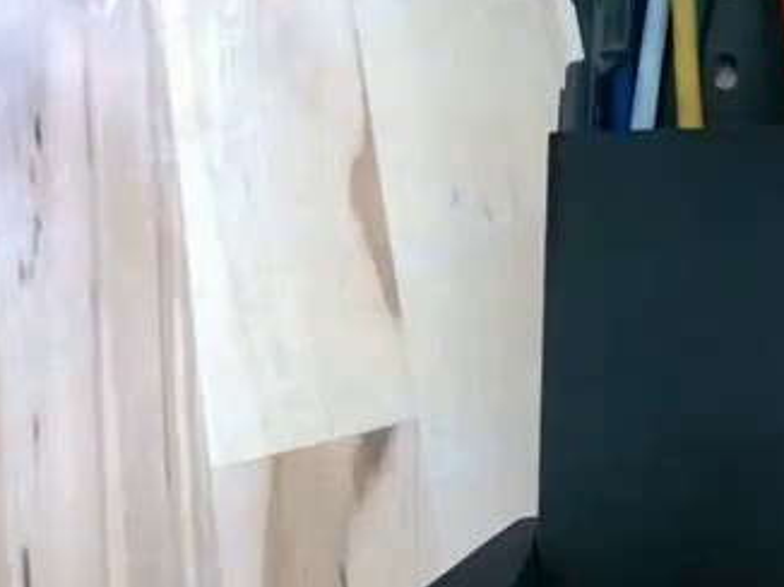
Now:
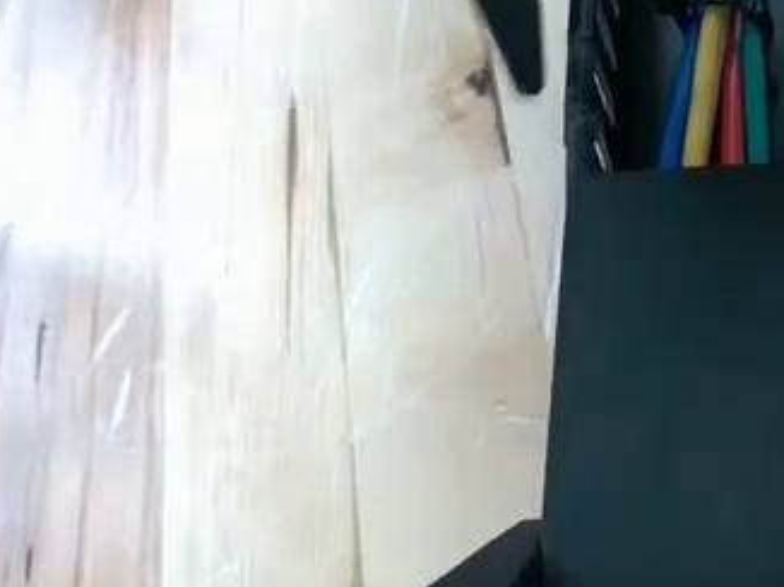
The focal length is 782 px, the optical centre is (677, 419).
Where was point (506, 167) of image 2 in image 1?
out of view
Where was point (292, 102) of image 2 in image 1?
out of view
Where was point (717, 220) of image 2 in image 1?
moved
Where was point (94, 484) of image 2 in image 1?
[167, 70]
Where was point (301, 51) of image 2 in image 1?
out of view
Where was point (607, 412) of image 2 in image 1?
moved
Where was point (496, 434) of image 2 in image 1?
[542, 22]
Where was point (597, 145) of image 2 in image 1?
moved
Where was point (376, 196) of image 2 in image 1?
out of view
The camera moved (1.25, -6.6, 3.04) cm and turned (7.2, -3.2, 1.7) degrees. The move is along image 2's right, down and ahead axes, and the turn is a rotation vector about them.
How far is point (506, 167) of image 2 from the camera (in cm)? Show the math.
Match in image 1: out of view, so can't triangulate
Estimated depth ≈ 16.7 cm
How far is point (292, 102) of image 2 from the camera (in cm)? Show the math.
Match in image 1: out of view, so can't triangulate
Estimated depth ≈ 18.3 cm
